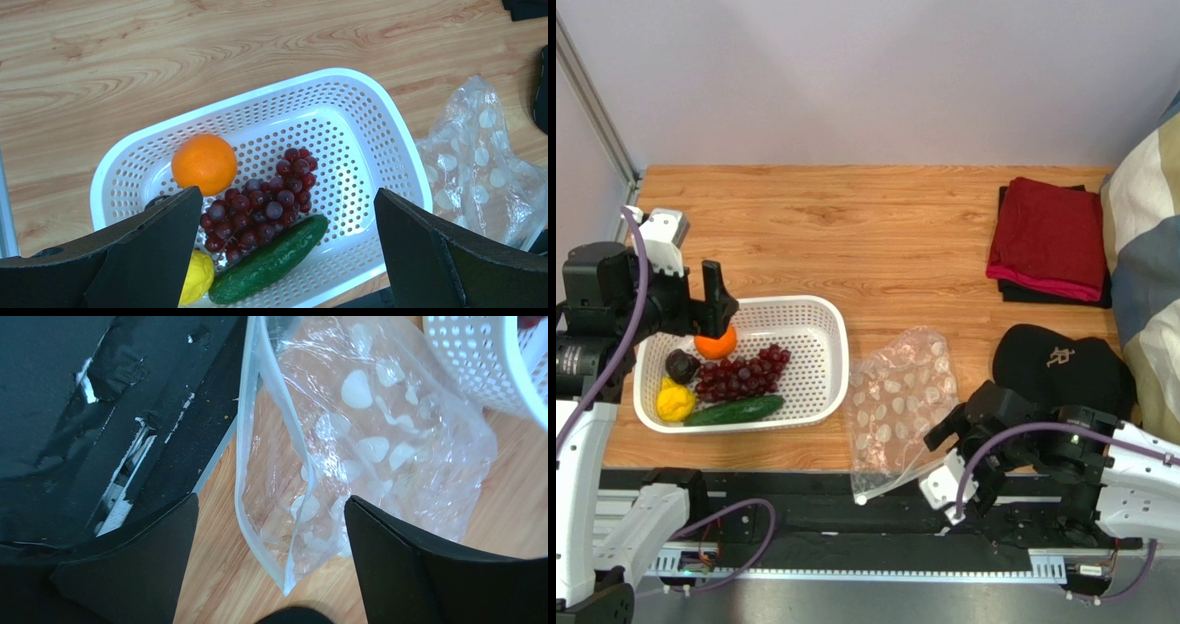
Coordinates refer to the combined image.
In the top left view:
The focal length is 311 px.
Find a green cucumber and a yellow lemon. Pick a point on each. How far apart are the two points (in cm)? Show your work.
Green cucumber: at (270, 261), depth ~ 37.0 cm
Yellow lemon: at (196, 275), depth ~ 34.4 cm
Offset across the image ~ 8.1 cm
Depth offset = 37.0 - 34.4 = 2.6 cm
Distance = sqrt(offset across the image**2 + depth offset**2) = sqrt(8.1**2 + 2.6**2) = 8.5 cm
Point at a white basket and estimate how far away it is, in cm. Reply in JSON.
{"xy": [403, 174], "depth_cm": 38.7}
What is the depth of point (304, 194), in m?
0.391
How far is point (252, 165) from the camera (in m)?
0.426
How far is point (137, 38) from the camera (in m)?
0.436
